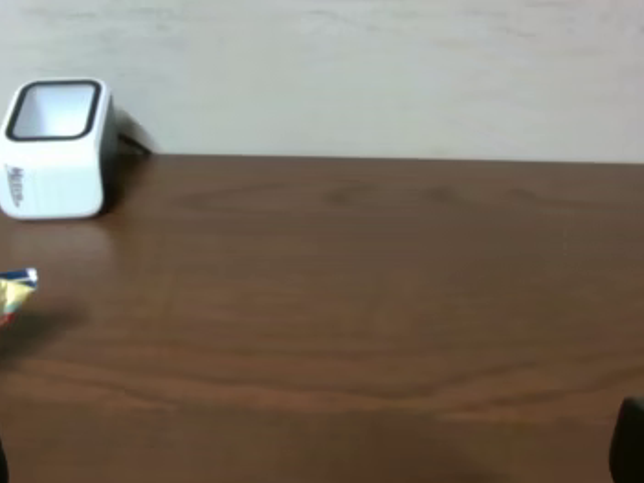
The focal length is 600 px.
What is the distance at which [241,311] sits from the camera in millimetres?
387

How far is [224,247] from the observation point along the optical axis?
45.6 cm

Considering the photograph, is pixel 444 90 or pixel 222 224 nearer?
pixel 222 224

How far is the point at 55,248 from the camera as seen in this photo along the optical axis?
0.451m

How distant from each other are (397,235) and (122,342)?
22.4 centimetres

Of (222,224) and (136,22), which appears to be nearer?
(222,224)

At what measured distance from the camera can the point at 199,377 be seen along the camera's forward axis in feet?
1.096

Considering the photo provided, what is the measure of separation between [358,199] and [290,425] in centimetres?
26.2

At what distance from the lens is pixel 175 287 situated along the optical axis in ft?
1.342

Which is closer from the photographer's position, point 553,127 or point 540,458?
point 540,458

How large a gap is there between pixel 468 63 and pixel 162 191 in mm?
306

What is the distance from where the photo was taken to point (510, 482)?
278 mm

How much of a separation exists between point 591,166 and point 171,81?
16.52 inches

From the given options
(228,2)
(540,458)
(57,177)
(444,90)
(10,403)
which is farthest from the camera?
(444,90)

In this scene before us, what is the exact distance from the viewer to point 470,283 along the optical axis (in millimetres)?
415

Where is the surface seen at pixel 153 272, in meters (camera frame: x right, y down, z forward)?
(-0.122, 0.023, 0.425)

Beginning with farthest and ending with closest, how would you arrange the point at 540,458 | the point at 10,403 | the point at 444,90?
1. the point at 444,90
2. the point at 10,403
3. the point at 540,458

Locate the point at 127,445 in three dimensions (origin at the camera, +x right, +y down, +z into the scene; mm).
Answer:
(-97, 102, 291)

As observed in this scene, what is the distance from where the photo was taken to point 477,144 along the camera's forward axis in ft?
1.964

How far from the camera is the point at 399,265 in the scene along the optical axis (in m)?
0.435

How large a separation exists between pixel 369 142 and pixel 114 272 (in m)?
0.291

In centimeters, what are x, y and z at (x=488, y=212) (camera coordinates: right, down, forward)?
(14.0, -2.4, 50.8)

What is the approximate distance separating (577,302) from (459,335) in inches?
3.63
